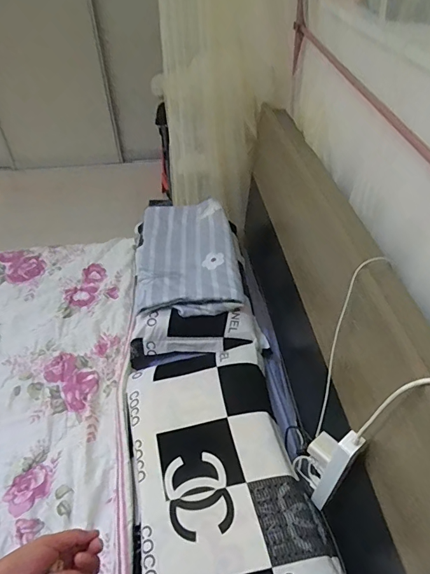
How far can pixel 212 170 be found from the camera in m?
1.56

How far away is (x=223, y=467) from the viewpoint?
797mm

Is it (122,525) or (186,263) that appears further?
(186,263)

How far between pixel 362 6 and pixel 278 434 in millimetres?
909

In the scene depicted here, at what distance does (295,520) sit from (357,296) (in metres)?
0.42

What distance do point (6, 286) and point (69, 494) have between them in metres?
0.79

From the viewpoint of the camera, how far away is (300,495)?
29.46 inches

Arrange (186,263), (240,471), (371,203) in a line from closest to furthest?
(240,471), (371,203), (186,263)

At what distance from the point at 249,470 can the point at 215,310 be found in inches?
17.91

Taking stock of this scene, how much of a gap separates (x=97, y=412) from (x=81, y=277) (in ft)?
1.78

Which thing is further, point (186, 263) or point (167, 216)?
point (167, 216)

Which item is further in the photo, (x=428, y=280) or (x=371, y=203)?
(x=371, y=203)

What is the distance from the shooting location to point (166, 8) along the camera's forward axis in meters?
1.25

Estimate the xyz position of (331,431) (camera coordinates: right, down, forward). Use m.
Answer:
(0.228, 0.281, 0.766)

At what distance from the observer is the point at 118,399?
100.6 centimetres

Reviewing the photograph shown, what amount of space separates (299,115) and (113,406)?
94.9 cm

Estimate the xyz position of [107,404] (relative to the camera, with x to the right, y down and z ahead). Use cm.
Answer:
(-26.9, 29.6, 101.9)

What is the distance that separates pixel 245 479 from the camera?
0.77 metres

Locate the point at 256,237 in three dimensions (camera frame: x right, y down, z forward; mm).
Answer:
(156, -181, 1567)

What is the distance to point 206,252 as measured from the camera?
4.137 ft

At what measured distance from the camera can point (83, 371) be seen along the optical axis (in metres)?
1.11

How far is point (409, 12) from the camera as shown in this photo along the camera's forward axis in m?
0.73

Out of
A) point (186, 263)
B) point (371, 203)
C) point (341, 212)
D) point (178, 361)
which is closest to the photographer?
point (371, 203)
